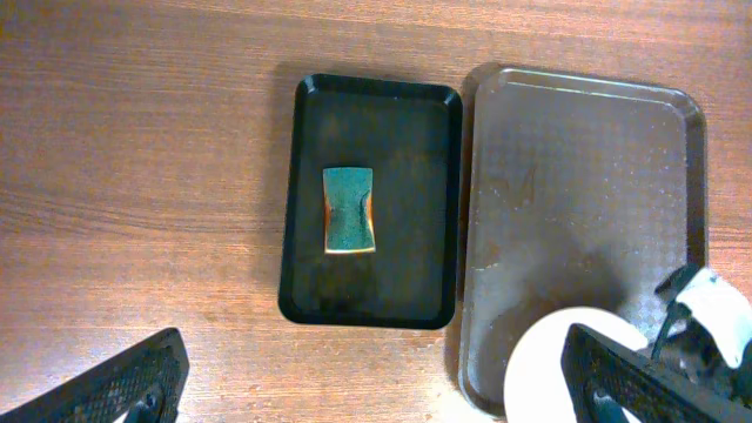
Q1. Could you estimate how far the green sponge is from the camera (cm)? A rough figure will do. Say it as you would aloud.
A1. Forty-two centimetres.

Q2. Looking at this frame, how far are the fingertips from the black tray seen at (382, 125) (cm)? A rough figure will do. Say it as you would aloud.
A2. Thirty-nine centimetres.

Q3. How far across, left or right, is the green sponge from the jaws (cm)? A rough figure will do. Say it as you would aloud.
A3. Left by three centimetres.

